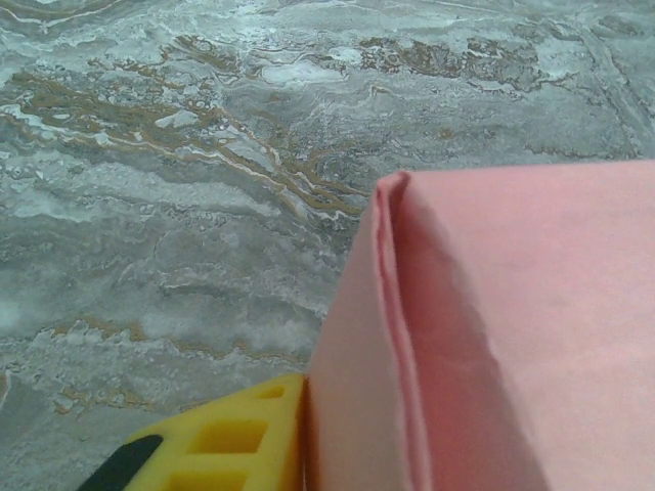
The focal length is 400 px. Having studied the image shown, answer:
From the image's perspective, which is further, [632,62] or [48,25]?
[632,62]

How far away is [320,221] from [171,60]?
100 mm

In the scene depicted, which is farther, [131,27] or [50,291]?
[131,27]

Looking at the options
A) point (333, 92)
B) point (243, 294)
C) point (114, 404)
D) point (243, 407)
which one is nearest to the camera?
point (243, 407)

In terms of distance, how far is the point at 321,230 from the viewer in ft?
0.51

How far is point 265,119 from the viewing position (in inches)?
6.80

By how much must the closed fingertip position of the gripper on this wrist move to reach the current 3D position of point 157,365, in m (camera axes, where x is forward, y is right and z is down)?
(0.027, -0.054, 0.001)

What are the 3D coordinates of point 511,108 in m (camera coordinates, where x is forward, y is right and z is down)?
(0.216, 0.097, -0.074)

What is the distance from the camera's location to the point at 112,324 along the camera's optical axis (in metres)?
0.12

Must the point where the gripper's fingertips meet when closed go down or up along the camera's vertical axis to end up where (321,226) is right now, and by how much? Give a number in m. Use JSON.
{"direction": "up", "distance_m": 0.043}

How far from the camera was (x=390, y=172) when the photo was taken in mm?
176

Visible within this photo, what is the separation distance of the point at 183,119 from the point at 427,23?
15.8cm

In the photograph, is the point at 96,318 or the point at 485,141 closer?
the point at 96,318

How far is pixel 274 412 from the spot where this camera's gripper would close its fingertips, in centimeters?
2.5

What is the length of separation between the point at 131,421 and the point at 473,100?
0.21 m

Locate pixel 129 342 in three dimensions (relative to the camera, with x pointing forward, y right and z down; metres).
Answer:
(0.121, -0.062, 0.029)

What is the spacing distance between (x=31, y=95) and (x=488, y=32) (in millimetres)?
243

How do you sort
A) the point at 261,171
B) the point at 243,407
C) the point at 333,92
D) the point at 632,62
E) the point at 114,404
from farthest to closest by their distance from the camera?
the point at 632,62 → the point at 333,92 → the point at 261,171 → the point at 114,404 → the point at 243,407

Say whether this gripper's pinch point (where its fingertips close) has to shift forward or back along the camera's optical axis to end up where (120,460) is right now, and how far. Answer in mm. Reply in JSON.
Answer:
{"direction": "back", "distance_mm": 36}

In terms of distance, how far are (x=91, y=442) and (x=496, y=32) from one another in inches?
11.33

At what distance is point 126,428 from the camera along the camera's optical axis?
0.11 meters

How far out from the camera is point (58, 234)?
13.1cm

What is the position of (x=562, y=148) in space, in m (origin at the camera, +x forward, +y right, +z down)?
(0.211, 0.122, -0.052)

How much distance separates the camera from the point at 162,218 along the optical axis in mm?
142

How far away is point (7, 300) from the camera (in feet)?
0.39

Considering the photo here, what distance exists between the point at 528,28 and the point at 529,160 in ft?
0.39

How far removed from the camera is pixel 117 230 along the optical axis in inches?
5.34
